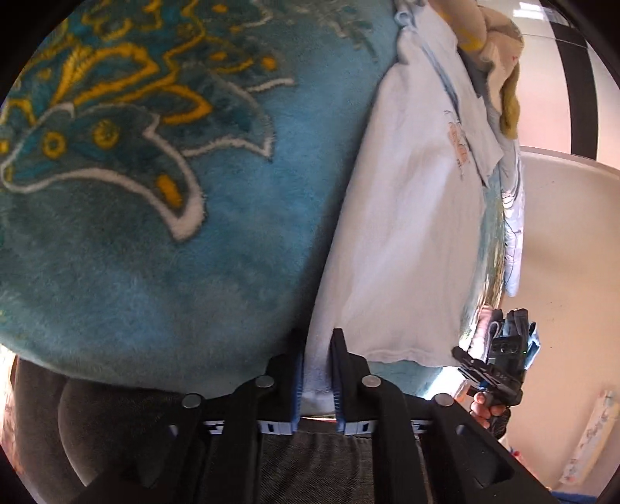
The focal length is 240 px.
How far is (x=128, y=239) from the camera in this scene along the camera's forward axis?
0.069 meters

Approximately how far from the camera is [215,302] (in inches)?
3.96

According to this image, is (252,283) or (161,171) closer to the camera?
(161,171)

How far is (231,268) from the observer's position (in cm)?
10.2

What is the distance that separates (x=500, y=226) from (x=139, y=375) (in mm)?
773

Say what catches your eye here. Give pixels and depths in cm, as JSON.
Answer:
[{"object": "blanket", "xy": [174, 233], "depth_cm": 8.2}]

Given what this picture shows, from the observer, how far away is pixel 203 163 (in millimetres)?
82

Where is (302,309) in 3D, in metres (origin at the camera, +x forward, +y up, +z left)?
(0.134, -0.022, 0.006)

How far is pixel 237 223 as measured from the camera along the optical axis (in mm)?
99

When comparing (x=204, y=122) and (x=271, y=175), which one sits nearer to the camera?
(x=204, y=122)

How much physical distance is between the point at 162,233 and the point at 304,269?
76 mm

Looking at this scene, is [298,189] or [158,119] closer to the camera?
[158,119]

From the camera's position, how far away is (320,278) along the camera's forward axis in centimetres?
13.8

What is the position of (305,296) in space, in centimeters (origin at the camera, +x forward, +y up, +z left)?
(13.4, -1.4, 0.4)

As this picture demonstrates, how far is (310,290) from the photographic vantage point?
0.136 meters

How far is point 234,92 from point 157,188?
0.054 meters

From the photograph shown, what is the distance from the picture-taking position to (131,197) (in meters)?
0.066

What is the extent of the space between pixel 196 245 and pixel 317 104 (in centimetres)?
9.8
